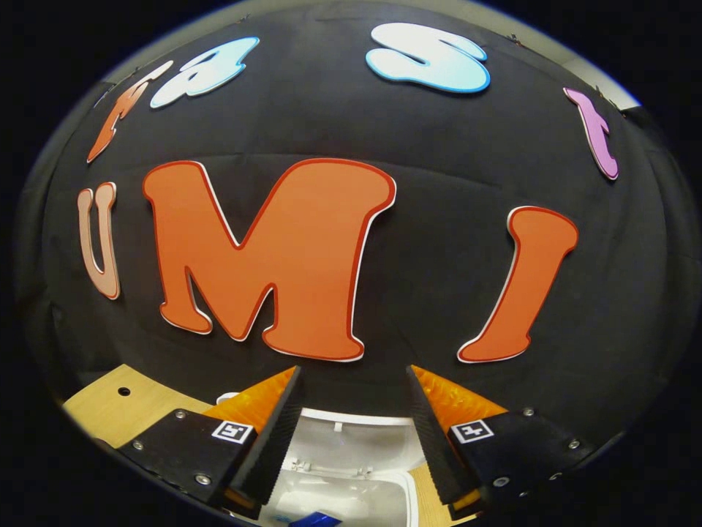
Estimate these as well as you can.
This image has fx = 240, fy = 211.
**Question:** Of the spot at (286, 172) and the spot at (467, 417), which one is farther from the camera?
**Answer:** The spot at (286, 172)

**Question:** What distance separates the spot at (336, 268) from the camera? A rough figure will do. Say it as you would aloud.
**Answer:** Ten inches

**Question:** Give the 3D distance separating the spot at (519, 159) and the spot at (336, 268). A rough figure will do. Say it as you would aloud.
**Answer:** Eleven inches

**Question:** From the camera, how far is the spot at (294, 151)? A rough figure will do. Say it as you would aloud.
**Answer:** Nine inches

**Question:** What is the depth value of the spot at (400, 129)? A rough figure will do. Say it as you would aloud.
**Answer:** Eight inches

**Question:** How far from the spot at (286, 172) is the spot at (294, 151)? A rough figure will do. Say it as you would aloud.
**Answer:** One inch

